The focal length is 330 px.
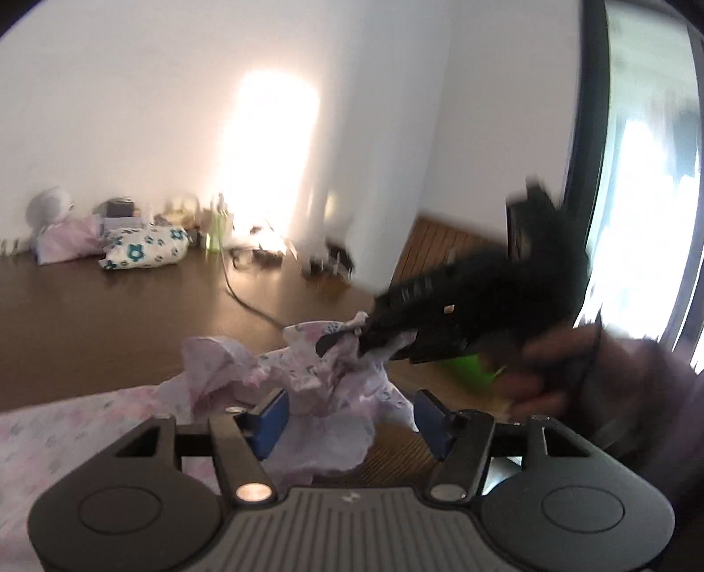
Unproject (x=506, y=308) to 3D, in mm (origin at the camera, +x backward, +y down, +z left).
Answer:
(-162, 11, -81)

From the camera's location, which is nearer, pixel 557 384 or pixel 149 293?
pixel 557 384

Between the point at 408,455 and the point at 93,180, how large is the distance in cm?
80.5

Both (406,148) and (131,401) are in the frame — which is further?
(406,148)

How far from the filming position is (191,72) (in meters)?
0.621

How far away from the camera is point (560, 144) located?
949 mm

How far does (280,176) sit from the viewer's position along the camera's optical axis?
912mm

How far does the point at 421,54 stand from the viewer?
1.096 metres

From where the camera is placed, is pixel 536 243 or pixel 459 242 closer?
pixel 536 243

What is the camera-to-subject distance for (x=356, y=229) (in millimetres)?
1185

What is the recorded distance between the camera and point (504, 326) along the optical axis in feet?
0.545

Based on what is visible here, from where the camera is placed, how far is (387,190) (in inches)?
48.19

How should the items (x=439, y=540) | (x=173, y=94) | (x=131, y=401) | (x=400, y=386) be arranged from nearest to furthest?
(x=439, y=540)
(x=131, y=401)
(x=400, y=386)
(x=173, y=94)

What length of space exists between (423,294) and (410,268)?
88.9cm

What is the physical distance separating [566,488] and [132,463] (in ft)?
0.312

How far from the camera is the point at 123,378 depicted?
0.223 metres

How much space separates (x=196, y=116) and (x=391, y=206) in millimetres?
802

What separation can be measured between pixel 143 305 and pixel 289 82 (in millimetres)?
764

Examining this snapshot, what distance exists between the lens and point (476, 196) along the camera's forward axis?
1190 millimetres

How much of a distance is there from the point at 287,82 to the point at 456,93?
2.478 ft

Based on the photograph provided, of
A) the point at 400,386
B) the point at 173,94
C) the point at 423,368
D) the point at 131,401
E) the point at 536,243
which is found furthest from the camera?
the point at 173,94

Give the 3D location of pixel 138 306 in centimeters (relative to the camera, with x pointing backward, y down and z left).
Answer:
(-35.3, 1.9, 26.6)

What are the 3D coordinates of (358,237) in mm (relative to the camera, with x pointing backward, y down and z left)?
(-1199, -177, -22)
